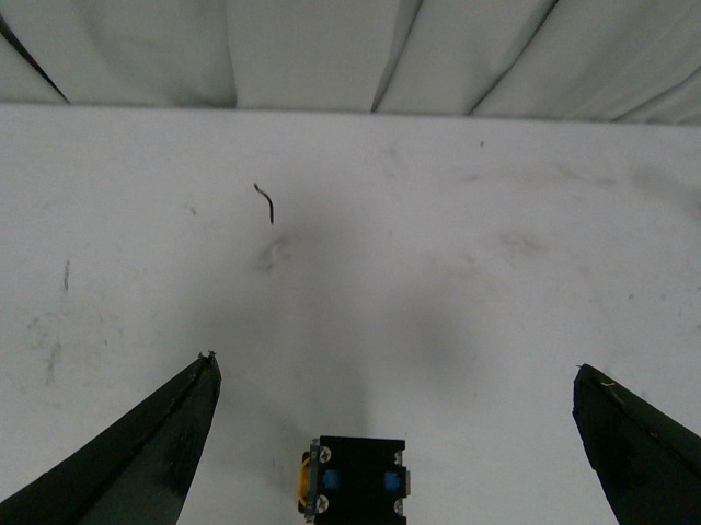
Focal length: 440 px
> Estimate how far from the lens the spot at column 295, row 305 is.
267 millimeters
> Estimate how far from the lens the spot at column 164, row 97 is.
314 millimeters
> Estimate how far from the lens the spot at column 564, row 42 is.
287 millimeters
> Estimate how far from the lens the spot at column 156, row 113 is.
325 millimeters
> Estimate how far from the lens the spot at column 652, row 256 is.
330 millimeters
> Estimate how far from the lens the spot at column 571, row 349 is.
281 millimeters
